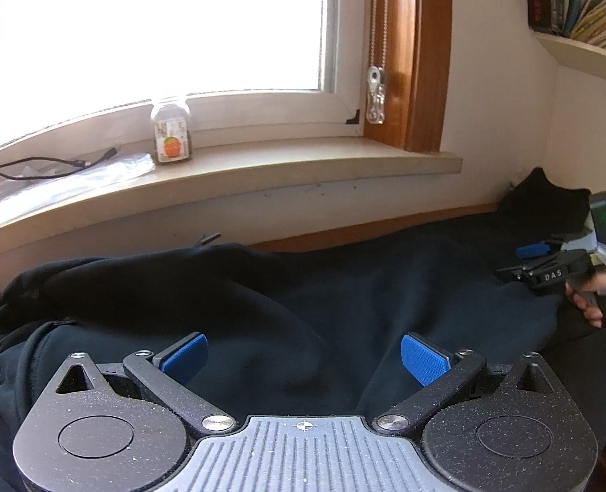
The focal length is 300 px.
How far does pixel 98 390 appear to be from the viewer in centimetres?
6.1

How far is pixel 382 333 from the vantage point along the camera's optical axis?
0.219m

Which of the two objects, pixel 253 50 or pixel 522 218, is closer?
pixel 253 50

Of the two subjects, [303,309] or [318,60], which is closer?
[303,309]

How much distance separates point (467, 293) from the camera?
261 millimetres

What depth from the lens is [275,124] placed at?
404 millimetres

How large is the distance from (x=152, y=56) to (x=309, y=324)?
0.384 metres

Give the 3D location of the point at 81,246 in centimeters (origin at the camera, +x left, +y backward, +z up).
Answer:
(22.9, -25.1, 0.2)

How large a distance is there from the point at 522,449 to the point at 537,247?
1.386 feet

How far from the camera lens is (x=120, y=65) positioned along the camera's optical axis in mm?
290

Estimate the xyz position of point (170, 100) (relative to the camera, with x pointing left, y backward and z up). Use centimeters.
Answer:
(14.5, -28.2, 16.2)

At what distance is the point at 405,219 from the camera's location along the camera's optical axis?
464 millimetres

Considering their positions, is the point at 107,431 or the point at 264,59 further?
the point at 264,59

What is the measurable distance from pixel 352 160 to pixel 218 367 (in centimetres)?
26.0

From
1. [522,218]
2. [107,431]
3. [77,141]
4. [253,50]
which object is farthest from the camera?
[522,218]

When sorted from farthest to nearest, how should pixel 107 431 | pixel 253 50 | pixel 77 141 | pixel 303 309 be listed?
pixel 253 50
pixel 77 141
pixel 303 309
pixel 107 431

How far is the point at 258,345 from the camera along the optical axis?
0.194 m

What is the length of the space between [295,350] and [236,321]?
0.048 metres

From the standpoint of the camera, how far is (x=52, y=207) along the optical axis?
20.5 cm

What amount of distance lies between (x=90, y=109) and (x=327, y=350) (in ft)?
1.318

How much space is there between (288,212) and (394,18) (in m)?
0.336

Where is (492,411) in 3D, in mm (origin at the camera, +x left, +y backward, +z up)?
(-44, -52, -38)

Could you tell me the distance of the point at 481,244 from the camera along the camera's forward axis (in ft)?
1.235
